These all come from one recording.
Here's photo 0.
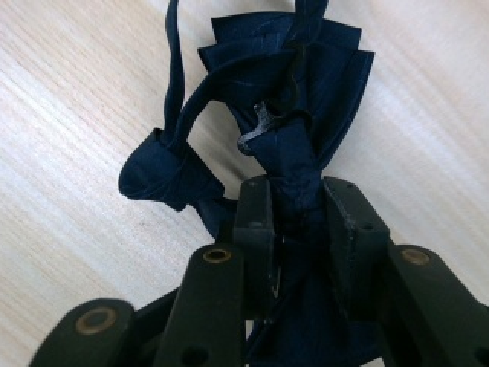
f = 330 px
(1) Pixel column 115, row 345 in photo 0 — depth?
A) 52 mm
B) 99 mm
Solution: A
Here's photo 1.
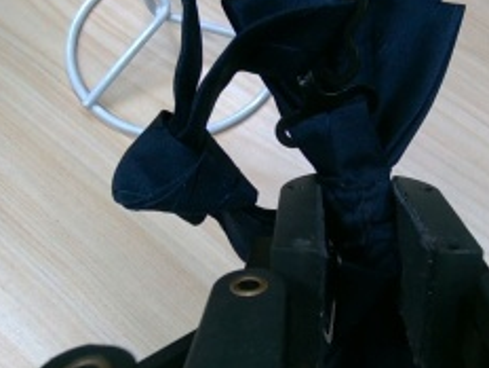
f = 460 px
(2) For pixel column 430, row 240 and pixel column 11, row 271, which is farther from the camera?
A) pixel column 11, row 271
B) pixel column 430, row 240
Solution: A
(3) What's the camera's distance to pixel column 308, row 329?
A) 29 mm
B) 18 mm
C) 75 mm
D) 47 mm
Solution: C
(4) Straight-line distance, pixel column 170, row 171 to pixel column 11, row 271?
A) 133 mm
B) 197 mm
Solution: B
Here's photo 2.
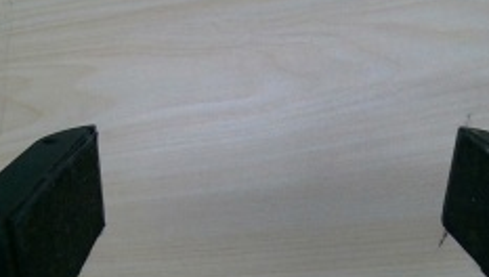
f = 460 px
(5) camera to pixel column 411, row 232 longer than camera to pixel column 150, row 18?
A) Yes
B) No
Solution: B
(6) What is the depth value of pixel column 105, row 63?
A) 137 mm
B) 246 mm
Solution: B
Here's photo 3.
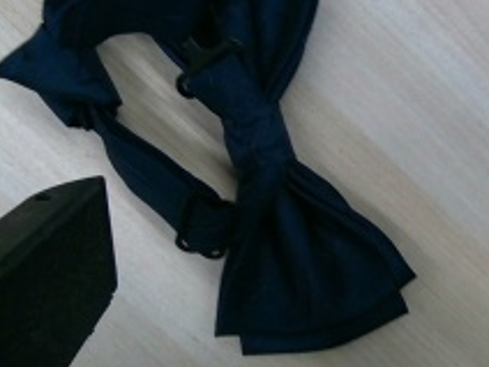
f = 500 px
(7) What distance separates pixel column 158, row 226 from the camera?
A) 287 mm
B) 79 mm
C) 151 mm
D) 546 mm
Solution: C
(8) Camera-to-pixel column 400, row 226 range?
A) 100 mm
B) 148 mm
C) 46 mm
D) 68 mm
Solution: B
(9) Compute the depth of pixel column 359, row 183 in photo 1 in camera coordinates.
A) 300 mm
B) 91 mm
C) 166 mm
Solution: B
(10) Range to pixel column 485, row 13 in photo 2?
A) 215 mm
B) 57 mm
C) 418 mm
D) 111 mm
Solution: A
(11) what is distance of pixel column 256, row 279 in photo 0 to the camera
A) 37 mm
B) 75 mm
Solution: B
